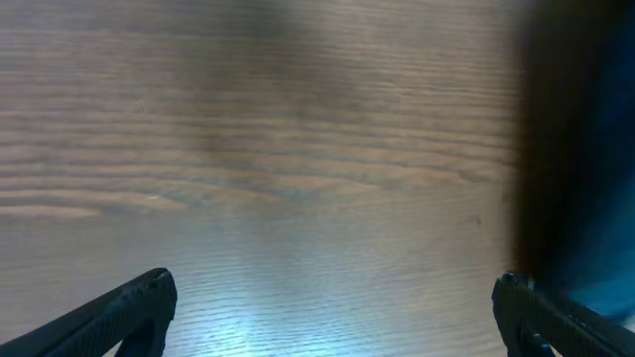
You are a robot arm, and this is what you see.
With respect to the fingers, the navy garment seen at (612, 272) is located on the right.
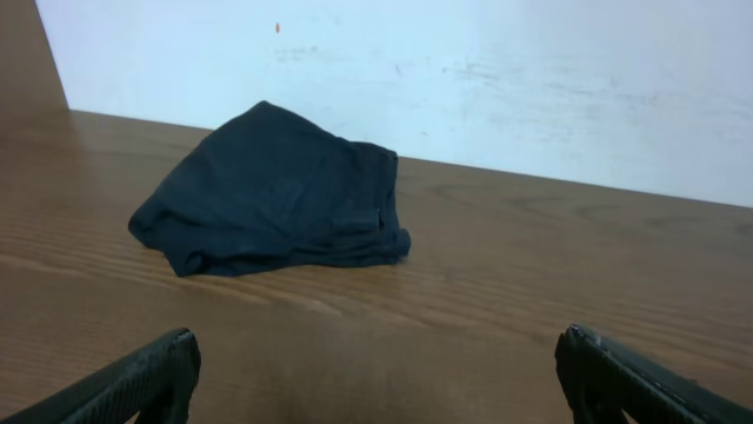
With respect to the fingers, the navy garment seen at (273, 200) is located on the left.
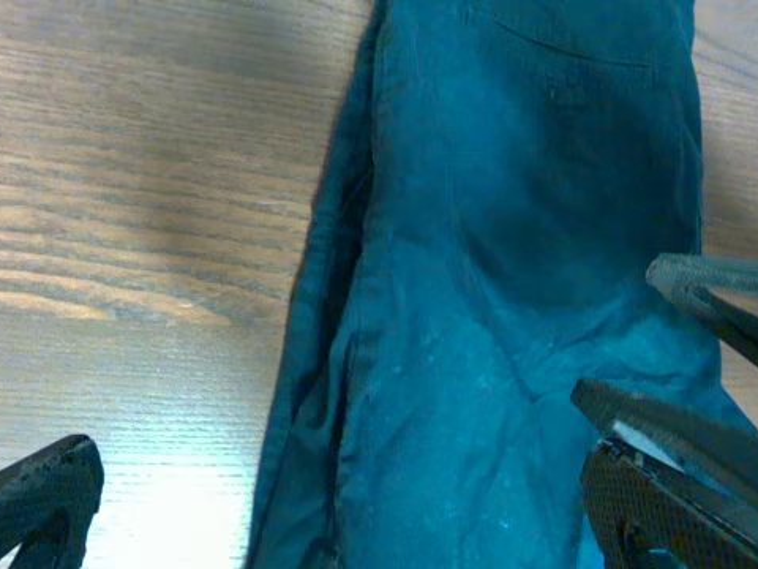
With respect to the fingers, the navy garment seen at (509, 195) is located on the right.
